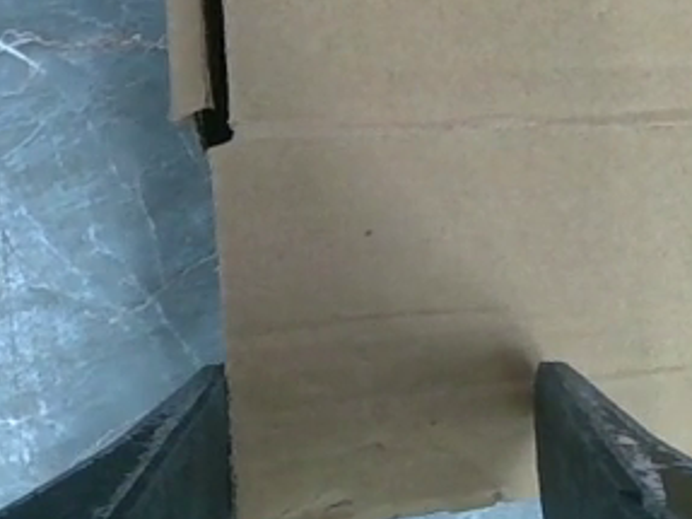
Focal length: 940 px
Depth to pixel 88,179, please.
20.4 cm
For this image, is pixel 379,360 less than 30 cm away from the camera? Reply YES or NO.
YES
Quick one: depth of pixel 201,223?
20.9 cm
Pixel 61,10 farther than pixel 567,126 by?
4.7 cm
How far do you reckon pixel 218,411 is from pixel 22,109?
9.9 cm
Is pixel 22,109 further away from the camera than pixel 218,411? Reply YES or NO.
YES
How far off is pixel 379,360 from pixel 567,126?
4.8 cm
